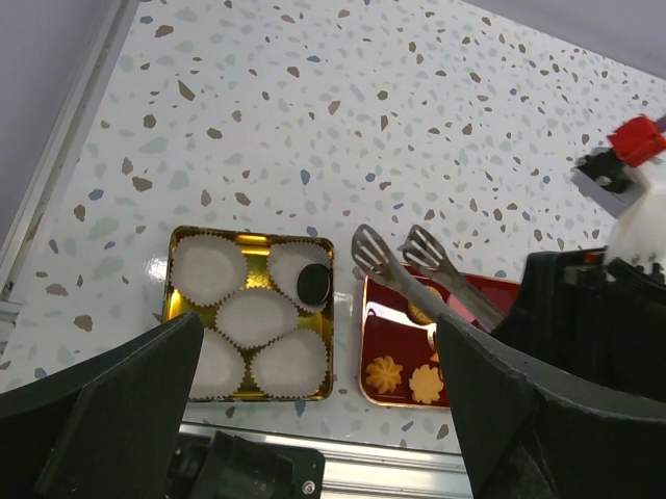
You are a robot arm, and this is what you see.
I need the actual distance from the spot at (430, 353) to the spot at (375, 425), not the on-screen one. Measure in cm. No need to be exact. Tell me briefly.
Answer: Somewhere around 11 centimetres.
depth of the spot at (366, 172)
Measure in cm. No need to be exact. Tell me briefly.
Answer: 54 centimetres or so.
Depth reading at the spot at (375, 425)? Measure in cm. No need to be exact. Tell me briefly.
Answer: 46 centimetres or so.
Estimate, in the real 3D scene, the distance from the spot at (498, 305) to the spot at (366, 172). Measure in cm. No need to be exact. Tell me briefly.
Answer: The distance is about 25 centimetres.
